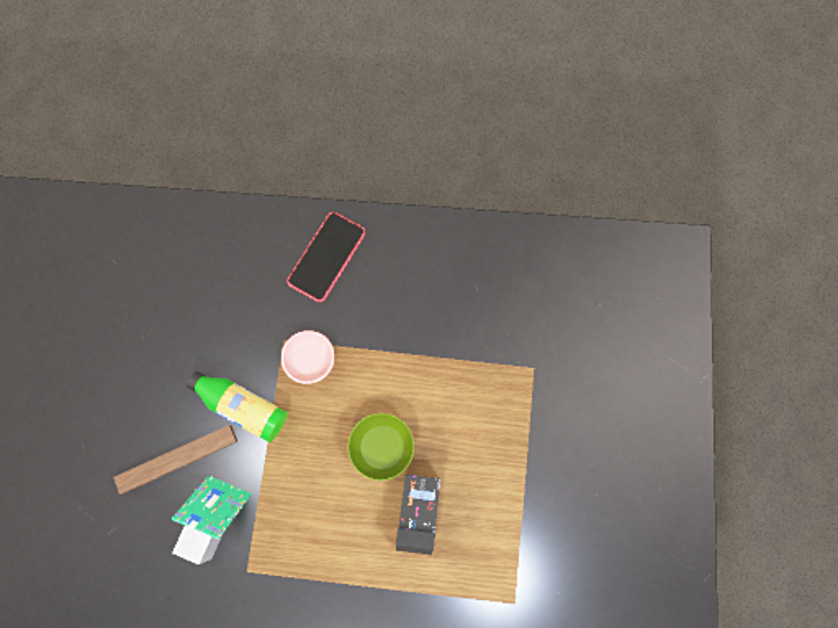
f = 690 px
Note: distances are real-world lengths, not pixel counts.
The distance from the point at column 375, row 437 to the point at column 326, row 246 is 324 mm.
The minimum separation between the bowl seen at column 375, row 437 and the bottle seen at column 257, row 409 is 106 mm.
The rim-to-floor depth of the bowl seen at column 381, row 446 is 34 mm.
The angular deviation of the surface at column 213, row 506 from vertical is 37°.
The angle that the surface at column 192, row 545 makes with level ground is 0°.
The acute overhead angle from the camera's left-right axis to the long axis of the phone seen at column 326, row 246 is 60°.
